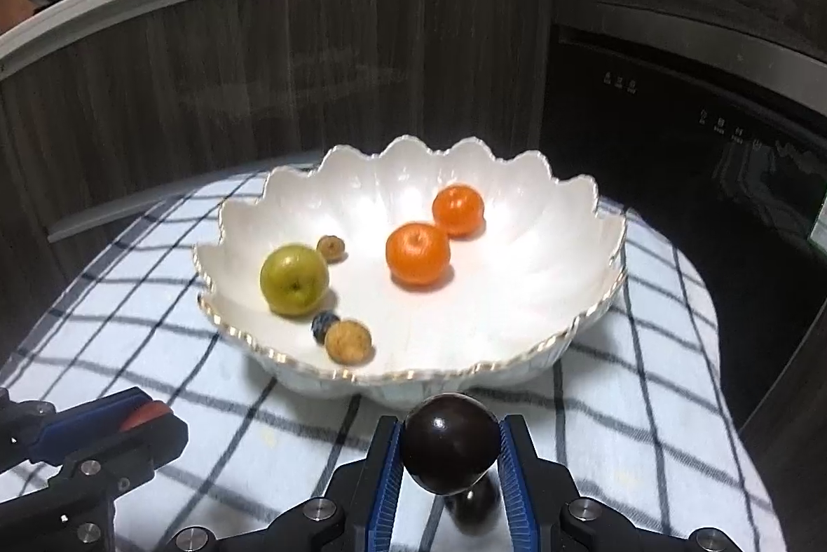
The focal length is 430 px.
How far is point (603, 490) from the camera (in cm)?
19.0
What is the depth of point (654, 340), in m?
0.272
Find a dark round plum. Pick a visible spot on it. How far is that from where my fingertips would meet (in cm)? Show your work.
Where the fingertips would meet: pixel (452, 431), depth ≈ 12.9 cm
Dark round plum: pixel (449, 444), depth ≈ 10.7 cm
Forward = object depth - fingertip depth = 10.7 - 12.9 = -2.2 cm
Right of the fingertips ≈ -0.1 cm
Down from the fingertips ≈ -0.3 cm
Straight-line distance = sqrt(forward^2 + right^2 + down^2) = sqrt((-2.2)^2 + (-0.1)^2 + (-0.3)^2) = 2.2 cm
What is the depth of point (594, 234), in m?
0.280
